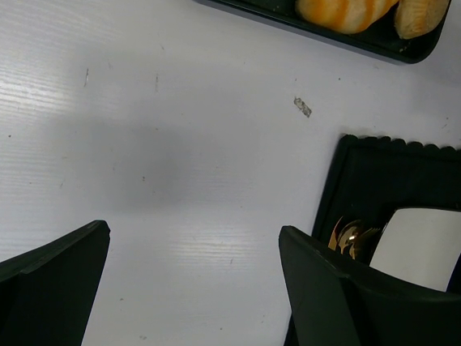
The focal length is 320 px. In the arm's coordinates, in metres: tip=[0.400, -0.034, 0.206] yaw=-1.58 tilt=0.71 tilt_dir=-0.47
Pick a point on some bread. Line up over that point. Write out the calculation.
Bread: at (346, 14)
Spot straight below the gripper: (131, 164)
Error right in the picture ≈ 0.220 m
Error up in the picture ≈ 0.151 m
Picture right, in the arm's axes = (cos(yaw), sin(yaw)) = (cos(-1.58), sin(-1.58)) = (-0.009, -1.000)
Picture up, in the arm's axes = (-sin(yaw), cos(yaw)) = (1.000, -0.009)
Move = error right × picture right + error up × picture up = 0.220 × (-0.009, -1.000) + 0.151 × (1.000, -0.009) = (0.149, -0.221) m
New position = tip + move = (0.400, -0.034) + (0.149, -0.221) = (0.549, -0.255) m
Distance to move = √(0.149² + (-0.221)²) = 0.267 m
Already lined up (within 0.02 m)? 0.267 ≥ 0.02, so no
